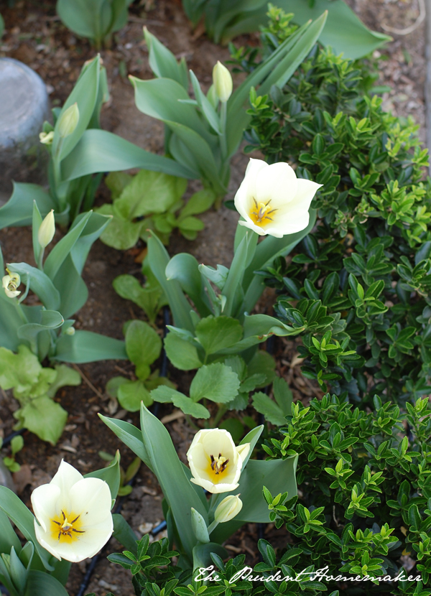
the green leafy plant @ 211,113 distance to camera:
79 cm
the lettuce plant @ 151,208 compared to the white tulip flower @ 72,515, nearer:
The white tulip flower
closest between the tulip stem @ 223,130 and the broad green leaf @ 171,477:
The broad green leaf
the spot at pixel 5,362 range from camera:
78 cm
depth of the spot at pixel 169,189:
90 cm
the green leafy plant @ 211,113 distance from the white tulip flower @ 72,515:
41 cm
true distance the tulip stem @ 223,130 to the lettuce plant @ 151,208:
13 cm
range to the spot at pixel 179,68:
86 cm
